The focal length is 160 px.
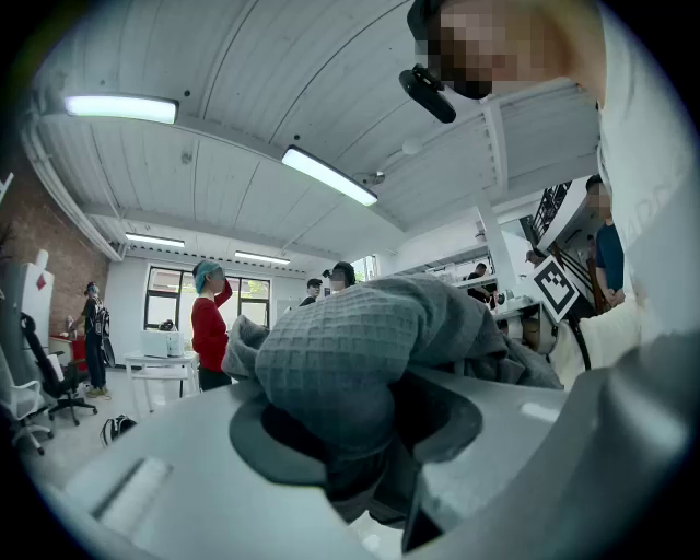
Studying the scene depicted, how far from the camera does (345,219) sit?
9.248 feet

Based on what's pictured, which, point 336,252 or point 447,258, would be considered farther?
point 336,252

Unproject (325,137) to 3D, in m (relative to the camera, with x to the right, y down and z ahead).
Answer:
(-0.263, -1.455, 1.348)

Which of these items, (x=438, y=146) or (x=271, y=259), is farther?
(x=271, y=259)

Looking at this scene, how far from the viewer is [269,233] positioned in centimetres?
299.1

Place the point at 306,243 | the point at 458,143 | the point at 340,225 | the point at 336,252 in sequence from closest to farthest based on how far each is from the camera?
the point at 458,143, the point at 340,225, the point at 306,243, the point at 336,252

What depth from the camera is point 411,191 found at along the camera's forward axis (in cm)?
222.2

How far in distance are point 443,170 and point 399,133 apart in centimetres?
84.8

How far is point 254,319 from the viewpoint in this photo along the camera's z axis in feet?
14.76

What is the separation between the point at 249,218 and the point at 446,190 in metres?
3.22

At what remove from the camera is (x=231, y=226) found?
8.346 ft

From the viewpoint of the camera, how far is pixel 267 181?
1.79 metres

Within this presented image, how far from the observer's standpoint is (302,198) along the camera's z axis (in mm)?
2206

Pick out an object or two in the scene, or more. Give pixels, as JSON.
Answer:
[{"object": "cloth", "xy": [350, 350]}]

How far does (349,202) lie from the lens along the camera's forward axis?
7.905 feet

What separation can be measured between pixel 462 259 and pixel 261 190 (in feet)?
10.11

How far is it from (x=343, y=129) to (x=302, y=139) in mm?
429

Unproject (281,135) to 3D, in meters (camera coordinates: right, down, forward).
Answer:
(-0.689, -1.445, 1.243)
